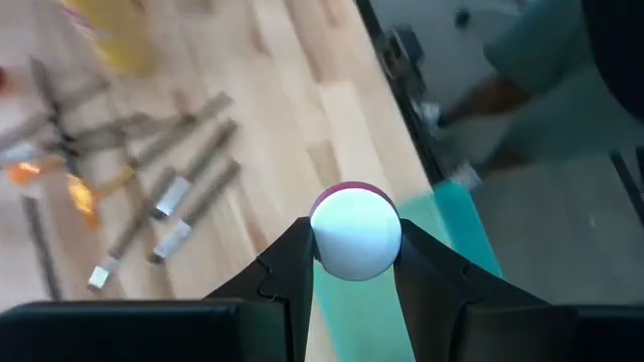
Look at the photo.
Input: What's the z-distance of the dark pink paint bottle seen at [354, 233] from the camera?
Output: That's 9.7 centimetres.
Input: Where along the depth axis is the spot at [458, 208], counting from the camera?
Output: 36.4 centimetres.
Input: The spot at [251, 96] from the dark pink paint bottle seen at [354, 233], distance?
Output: Estimated: 32.6 centimetres.
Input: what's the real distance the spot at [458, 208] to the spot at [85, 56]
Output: Just about 44.5 centimetres.
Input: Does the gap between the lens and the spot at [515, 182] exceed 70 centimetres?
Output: Yes.
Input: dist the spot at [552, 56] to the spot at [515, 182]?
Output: Looks like 87.5 centimetres.
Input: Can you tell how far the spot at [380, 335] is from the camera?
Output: Roughly 36.7 centimetres from the viewpoint.
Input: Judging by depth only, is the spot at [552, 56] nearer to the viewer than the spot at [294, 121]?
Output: No.
